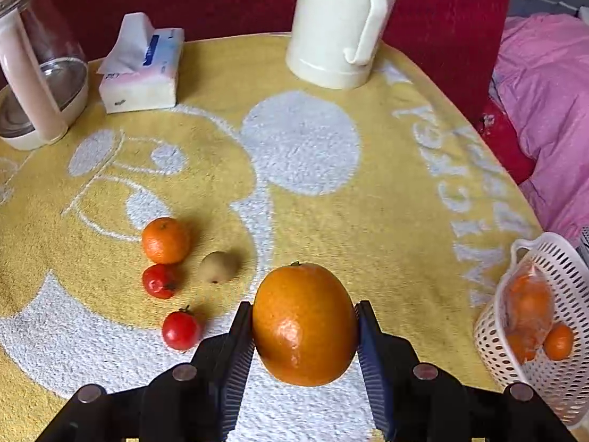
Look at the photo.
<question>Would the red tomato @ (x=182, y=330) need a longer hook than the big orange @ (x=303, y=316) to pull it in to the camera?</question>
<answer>Yes</answer>
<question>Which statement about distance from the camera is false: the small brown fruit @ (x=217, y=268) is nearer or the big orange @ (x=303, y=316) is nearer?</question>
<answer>The small brown fruit is nearer</answer>
